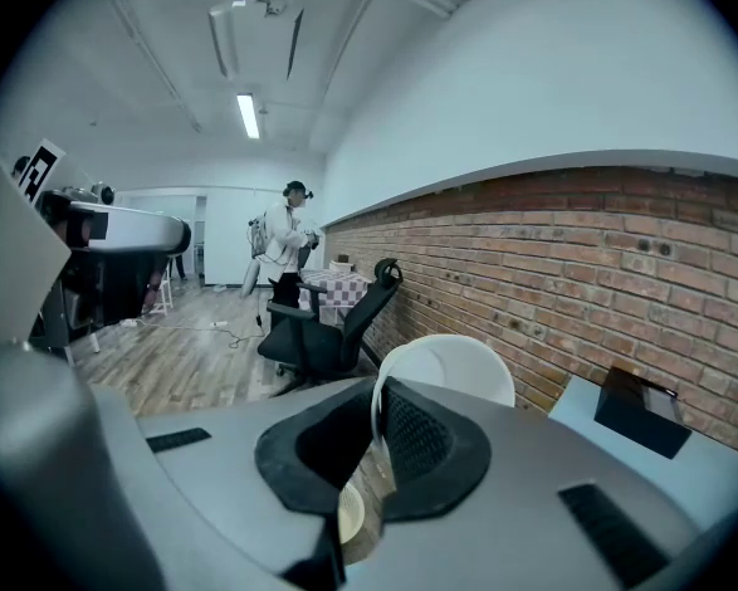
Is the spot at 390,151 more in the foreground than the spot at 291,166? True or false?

True

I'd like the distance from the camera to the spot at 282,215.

Maybe 1.41 metres.

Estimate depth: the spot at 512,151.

The camera is 0.45 metres from the spot at 512,151.

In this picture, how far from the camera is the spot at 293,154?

It's 3.31 metres away.

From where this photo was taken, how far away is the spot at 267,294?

Around 3.52 metres.

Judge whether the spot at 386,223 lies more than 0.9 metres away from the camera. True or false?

True

